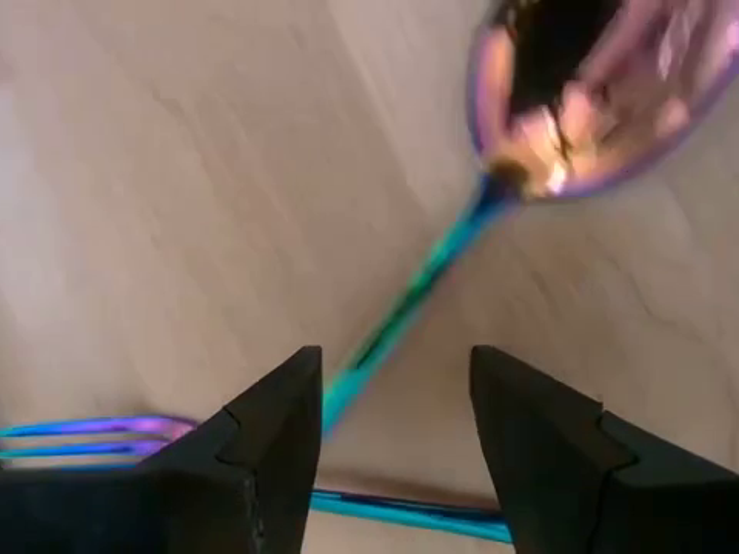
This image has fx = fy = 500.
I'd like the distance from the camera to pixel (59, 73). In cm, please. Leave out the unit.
14.6

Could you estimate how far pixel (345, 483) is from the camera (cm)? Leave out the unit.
12.5

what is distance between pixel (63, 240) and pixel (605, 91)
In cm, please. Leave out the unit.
15.1

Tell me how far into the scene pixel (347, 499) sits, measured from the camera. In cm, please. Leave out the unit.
12.5

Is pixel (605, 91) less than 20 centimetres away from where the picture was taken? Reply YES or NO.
YES

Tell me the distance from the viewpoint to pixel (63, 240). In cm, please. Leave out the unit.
14.9

